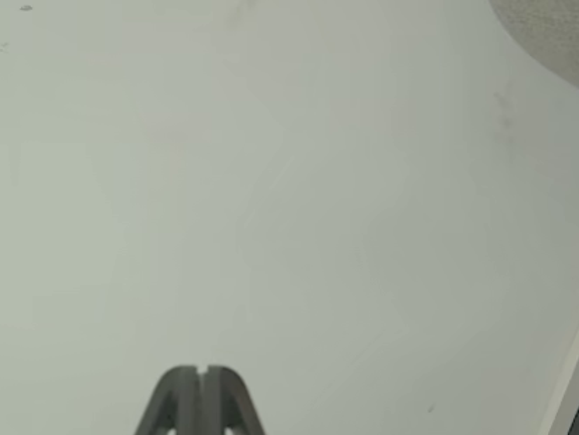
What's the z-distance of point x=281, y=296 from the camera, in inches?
24.4 in

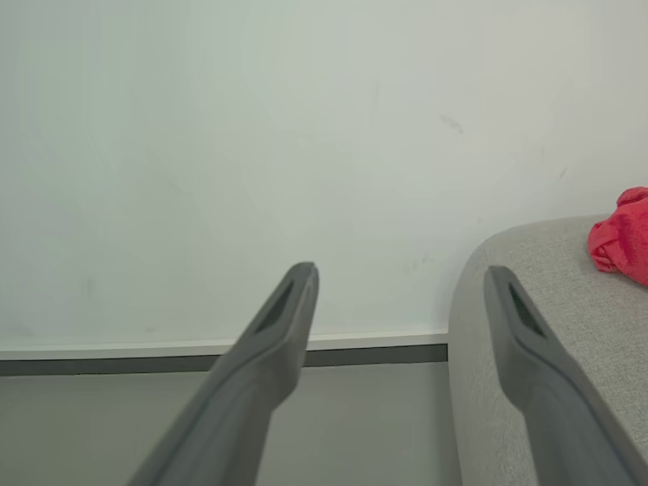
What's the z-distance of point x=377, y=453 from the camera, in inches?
25.4 in

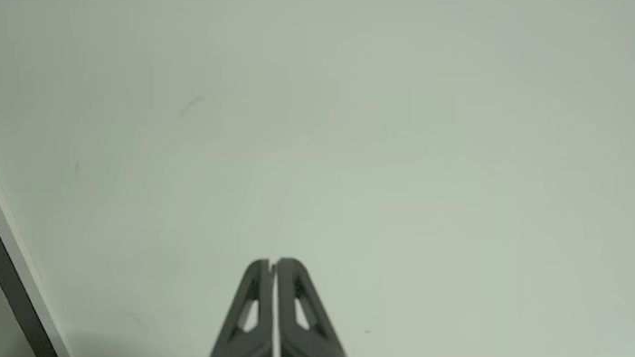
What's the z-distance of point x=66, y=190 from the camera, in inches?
23.9 in

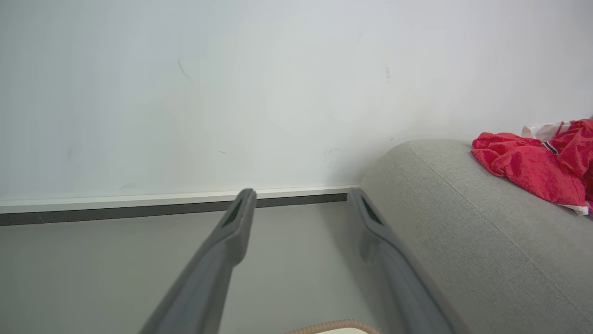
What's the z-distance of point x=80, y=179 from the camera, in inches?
18.4 in

